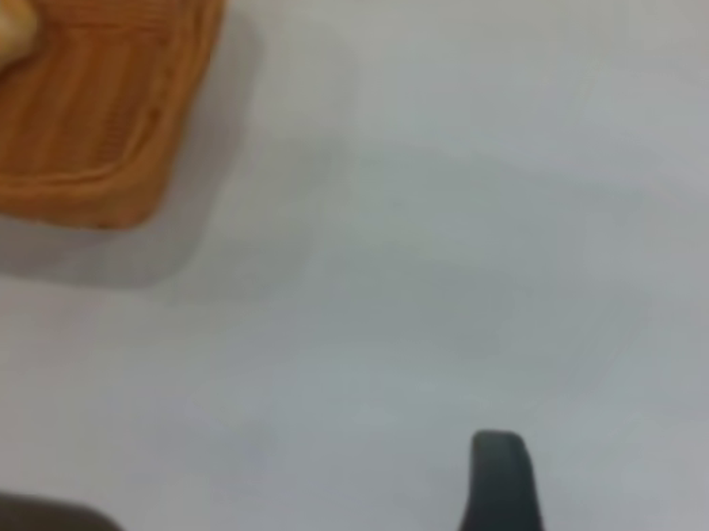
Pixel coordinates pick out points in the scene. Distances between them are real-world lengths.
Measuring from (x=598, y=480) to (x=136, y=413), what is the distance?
0.236m

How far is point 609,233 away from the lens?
47.2 cm

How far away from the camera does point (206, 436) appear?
41.9 centimetres

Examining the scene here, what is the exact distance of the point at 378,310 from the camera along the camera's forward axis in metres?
0.450

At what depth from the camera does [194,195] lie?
481 millimetres

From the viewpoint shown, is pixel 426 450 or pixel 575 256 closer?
pixel 426 450

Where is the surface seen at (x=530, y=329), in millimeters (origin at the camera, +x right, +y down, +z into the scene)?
(96, 35, 446)

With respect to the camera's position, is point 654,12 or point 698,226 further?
point 654,12

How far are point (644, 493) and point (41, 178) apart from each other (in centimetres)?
32.6

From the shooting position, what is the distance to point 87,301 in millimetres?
452

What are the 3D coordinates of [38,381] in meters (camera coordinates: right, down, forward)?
(-0.163, 0.060, 0.432)

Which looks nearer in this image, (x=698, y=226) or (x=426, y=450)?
(x=426, y=450)

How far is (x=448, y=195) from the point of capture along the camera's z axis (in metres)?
0.483

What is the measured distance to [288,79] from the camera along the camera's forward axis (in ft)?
1.701

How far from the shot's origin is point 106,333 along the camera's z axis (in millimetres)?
443

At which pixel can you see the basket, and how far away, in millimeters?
[87, 115], 490 millimeters

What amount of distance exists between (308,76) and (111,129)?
123 mm

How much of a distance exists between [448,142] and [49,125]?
23.3 cm
